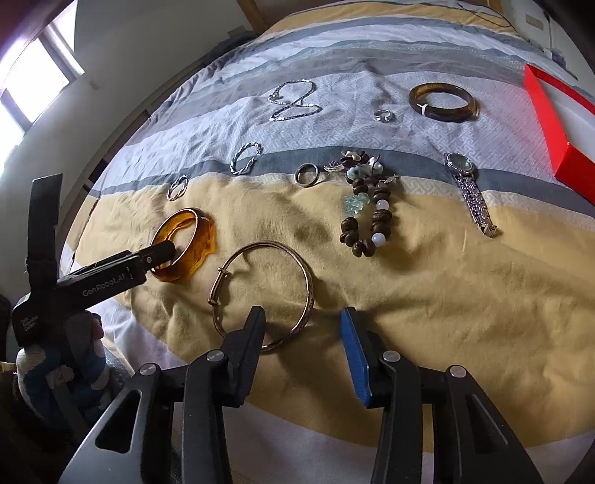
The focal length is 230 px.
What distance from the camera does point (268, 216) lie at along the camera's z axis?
6.11 inches

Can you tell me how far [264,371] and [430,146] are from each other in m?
0.191

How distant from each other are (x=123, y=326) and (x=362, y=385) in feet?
0.773

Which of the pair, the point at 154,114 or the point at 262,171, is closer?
the point at 262,171

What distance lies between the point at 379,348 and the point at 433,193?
0.338 ft

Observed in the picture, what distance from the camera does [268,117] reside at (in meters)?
0.239

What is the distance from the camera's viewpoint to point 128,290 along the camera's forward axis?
0.654ft

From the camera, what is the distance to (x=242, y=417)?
101 mm

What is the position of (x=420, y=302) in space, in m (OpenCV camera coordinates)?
(0.056, 0.023, 0.098)

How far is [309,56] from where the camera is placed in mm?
343

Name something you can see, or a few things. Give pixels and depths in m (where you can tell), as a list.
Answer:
- silver chain (294, 101)
- thin gold bangle (262, 294)
- bead bracelet (368, 212)
- red box (558, 123)
- watch (469, 186): 0.120 m
- brown bangle (443, 102)

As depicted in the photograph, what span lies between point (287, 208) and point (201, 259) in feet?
0.253

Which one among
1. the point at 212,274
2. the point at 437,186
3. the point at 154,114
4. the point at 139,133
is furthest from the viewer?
the point at 154,114

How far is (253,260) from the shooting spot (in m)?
0.144

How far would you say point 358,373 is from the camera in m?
0.074

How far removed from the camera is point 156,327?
15.3 cm

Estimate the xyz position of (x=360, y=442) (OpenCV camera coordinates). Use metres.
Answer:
(0.027, 0.089, 0.079)
